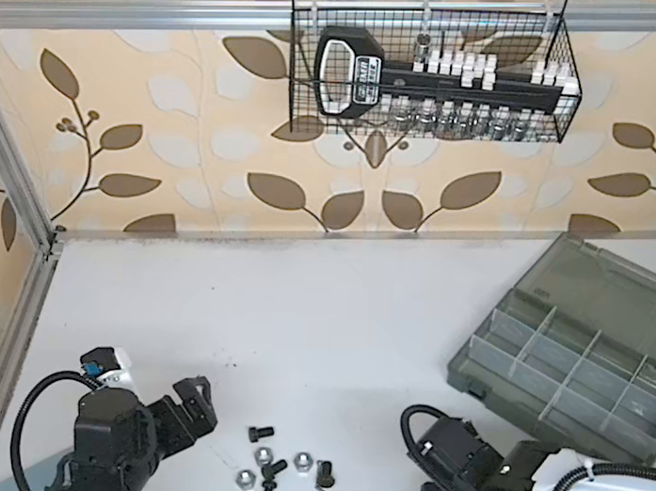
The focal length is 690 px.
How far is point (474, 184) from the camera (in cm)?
117.9
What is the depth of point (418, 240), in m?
1.24
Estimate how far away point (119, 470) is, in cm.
64.9
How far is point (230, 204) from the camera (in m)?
1.22
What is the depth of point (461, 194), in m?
1.20
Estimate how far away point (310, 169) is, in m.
1.15
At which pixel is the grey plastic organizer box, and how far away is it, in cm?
(594, 350), 105.9 cm
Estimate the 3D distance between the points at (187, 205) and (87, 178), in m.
0.17
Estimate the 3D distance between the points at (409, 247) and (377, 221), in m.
0.08
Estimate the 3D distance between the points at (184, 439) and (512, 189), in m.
0.72
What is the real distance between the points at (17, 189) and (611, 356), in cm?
99.9
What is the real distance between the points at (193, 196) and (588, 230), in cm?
70.8
